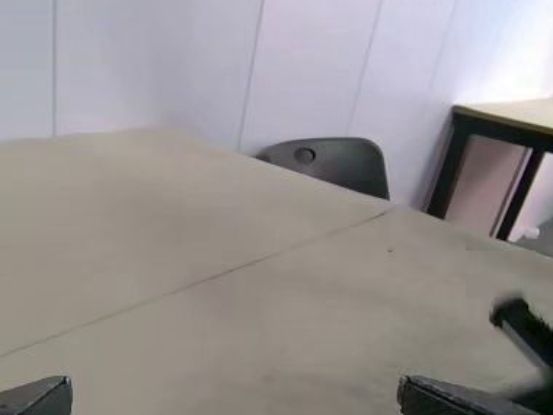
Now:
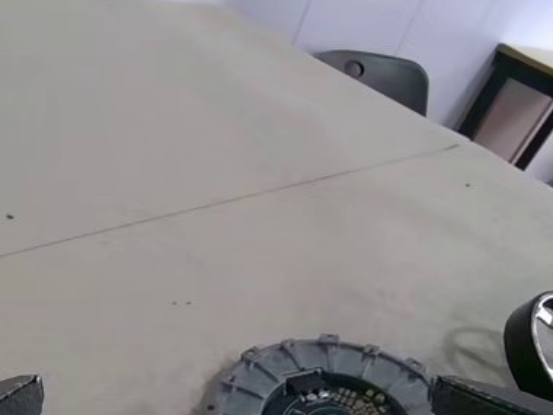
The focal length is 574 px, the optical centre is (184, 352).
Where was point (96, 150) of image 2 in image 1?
out of view
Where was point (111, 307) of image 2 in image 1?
out of view
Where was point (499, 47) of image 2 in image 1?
[454, 108]
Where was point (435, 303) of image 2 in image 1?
[330, 380]
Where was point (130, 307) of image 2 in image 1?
out of view
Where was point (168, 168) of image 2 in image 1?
[66, 290]
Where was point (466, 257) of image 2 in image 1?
[376, 325]
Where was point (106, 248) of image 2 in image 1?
out of view
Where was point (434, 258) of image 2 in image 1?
[339, 333]
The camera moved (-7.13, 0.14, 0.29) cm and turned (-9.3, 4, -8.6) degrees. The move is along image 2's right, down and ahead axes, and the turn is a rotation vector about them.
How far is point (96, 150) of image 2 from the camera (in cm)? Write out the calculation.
Same point in image 1: out of view, so can't triangulate
Estimated depth ≈ 30.2 cm
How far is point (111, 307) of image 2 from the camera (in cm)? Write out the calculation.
Same point in image 1: out of view, so can't triangulate
Estimated depth ≈ 20.8 cm
